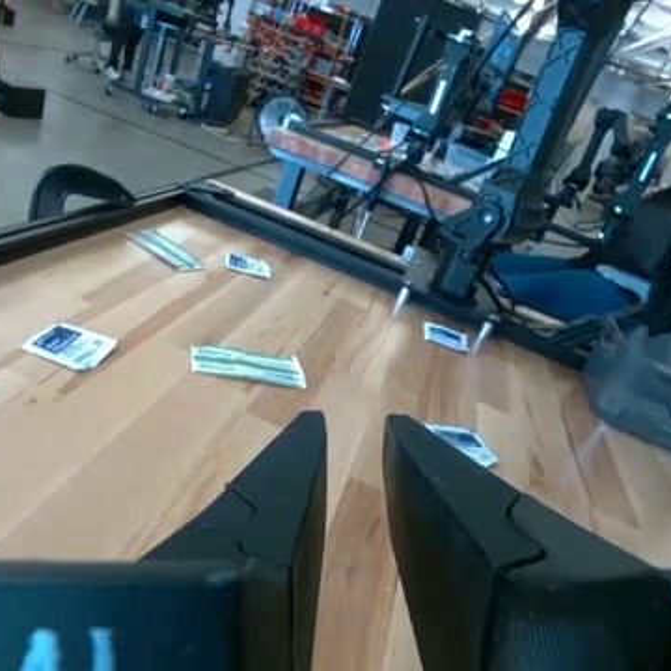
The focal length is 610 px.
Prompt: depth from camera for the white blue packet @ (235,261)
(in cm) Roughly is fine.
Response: 68 cm

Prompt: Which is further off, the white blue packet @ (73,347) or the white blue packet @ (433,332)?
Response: The white blue packet @ (433,332)

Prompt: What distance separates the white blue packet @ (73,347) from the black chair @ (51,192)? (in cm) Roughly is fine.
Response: 30 cm

